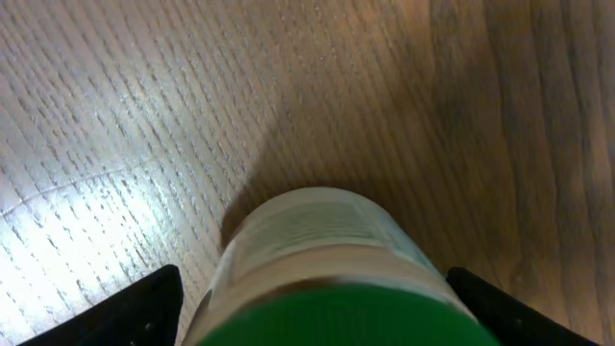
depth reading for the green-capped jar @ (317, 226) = 8.2 cm.
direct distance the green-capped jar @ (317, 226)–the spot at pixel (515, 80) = 8.3 cm.
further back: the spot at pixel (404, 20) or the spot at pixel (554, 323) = The spot at pixel (404, 20).
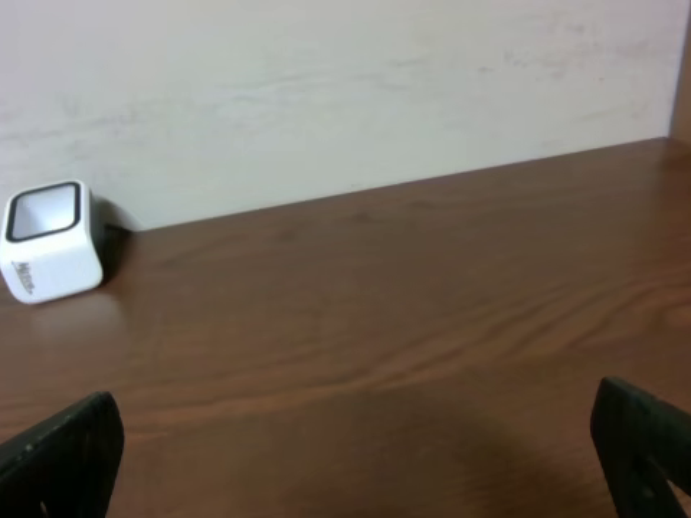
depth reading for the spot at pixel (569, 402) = 29.1 cm.
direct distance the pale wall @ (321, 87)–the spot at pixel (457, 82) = 16.0 cm.
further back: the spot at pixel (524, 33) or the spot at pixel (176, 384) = The spot at pixel (524, 33).
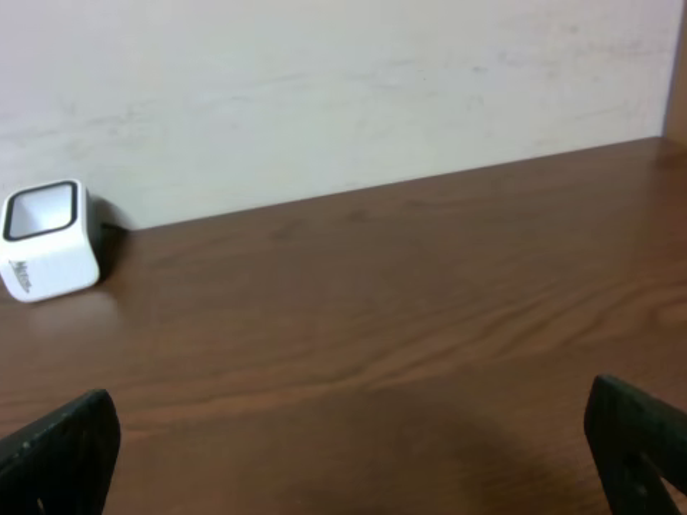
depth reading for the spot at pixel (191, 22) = 48.0 cm.
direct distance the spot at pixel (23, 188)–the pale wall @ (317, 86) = 36.4 cm.
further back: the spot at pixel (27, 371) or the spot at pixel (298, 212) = The spot at pixel (298, 212).
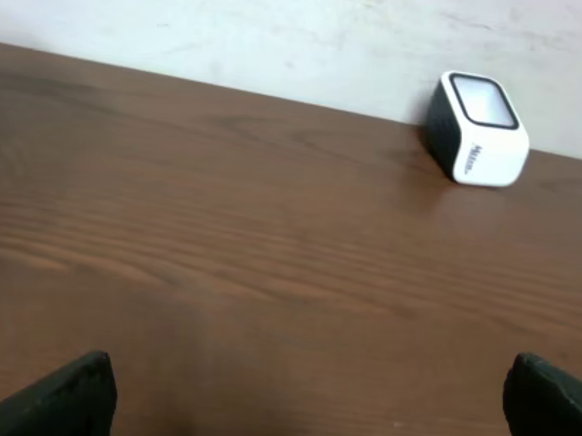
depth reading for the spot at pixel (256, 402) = 25.0 cm.
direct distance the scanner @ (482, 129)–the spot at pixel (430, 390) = 29.6 cm.
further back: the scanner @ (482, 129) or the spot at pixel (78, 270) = The scanner @ (482, 129).
